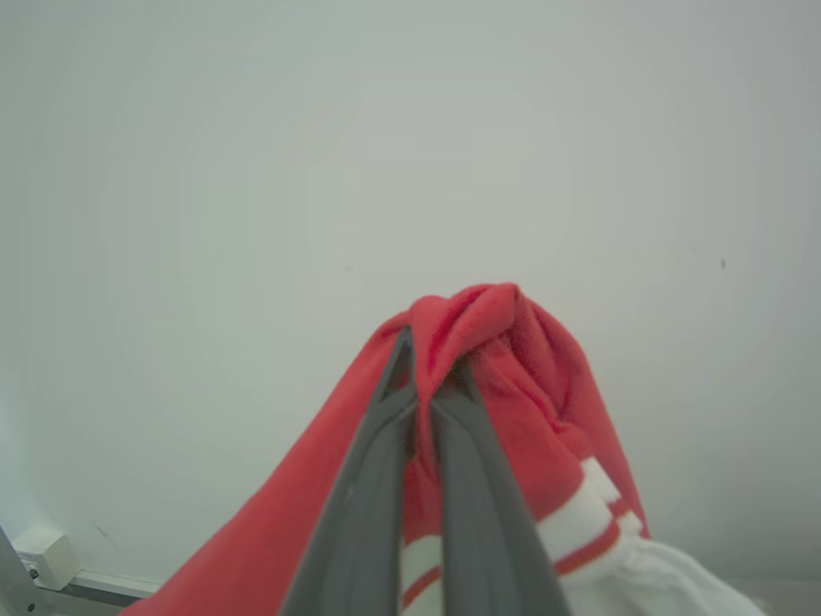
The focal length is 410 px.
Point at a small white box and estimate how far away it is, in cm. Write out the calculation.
Location: (42, 546)
Edges: (30, 527), (66, 584)
Apparent size = sqrt((66 - 30)^2 + (584 - 527)^2) = 67 px
True size: about 11.8 cm
Depth = focal length * true size / apparent size = 410 * 11.8 / 67 = 72.2 cm
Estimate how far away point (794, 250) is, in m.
0.373
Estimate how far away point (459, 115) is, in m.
0.401
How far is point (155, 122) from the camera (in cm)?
46.1
